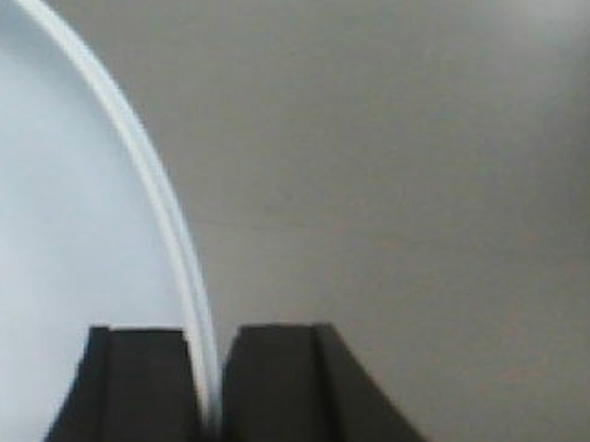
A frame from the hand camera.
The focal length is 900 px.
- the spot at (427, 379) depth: 1.3 m.
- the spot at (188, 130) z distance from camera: 1.6 m.
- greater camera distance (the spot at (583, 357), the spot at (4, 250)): The spot at (583, 357).
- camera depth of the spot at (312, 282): 1.4 m.
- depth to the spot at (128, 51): 1.8 m.
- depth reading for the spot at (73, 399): 0.1 m.
